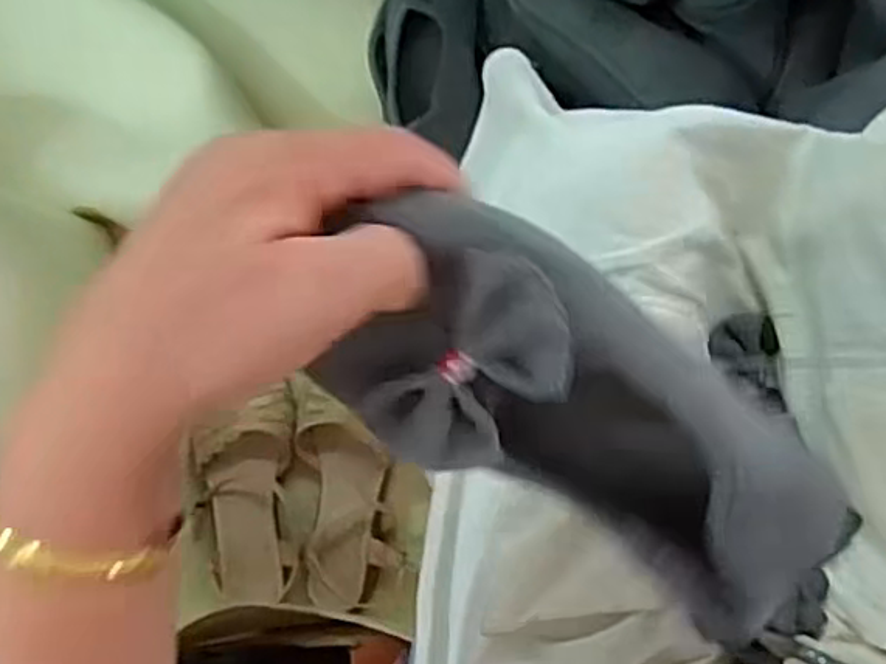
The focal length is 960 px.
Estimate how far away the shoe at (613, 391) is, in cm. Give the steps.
Opposite edges: (325, 223), (802, 583)
Physical size across the view ≈ 20.9 cm
Size in pixels = √((802 − 325)² + (583 − 223)²) = 598 px
Depth = focal length × physical size ÷ size in pixels = 960 × 20.9 ÷ 598 = 33.6 cm
